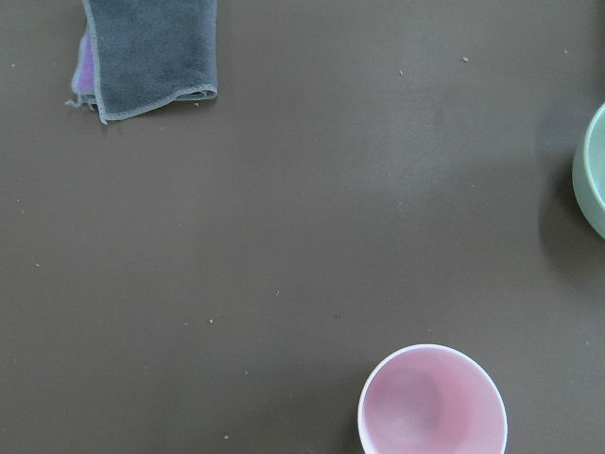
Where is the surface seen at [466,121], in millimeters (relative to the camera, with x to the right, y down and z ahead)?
(134, -86, 361)

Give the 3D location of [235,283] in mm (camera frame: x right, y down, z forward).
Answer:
(-52, 44, 336)

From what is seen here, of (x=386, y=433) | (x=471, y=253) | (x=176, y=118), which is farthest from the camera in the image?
(x=176, y=118)

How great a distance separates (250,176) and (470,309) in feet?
0.65

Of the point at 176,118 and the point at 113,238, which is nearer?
the point at 113,238

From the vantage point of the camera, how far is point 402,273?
12.97 inches

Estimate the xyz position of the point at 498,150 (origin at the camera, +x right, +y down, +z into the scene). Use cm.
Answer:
(15.7, -6.0, 35.2)

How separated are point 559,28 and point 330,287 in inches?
11.87

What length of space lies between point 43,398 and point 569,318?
38.7 centimetres

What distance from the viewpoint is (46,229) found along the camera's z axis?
35.9 centimetres

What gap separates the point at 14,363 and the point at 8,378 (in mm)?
11

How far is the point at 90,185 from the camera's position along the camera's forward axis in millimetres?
367

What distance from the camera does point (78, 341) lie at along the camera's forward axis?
331 mm

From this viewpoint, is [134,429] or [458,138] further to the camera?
[458,138]

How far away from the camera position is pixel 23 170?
1.233 ft

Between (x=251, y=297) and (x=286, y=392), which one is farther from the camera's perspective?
(x=251, y=297)

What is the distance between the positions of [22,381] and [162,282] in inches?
4.93

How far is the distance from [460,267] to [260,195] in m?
0.17

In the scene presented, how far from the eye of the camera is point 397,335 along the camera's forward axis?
31.7 centimetres

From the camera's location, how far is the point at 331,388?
31.0 cm

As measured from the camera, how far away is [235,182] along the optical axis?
1.180 ft

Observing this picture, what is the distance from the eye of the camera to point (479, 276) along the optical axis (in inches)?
12.80

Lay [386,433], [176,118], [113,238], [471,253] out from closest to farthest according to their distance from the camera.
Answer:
[386,433] → [471,253] → [113,238] → [176,118]
